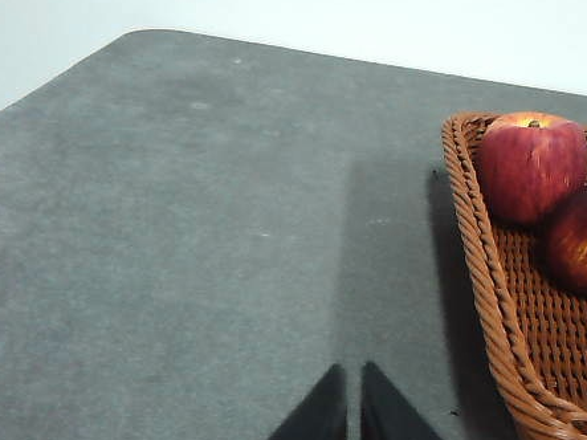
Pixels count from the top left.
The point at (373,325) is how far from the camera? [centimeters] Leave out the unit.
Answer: 30.9
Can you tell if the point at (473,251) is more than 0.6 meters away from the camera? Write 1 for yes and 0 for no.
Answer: 0
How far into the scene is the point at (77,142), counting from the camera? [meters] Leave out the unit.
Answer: 0.453
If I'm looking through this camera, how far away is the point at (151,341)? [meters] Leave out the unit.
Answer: 0.287
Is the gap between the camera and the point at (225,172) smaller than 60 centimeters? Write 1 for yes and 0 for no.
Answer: 1
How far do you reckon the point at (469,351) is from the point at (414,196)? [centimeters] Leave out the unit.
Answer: 15.9
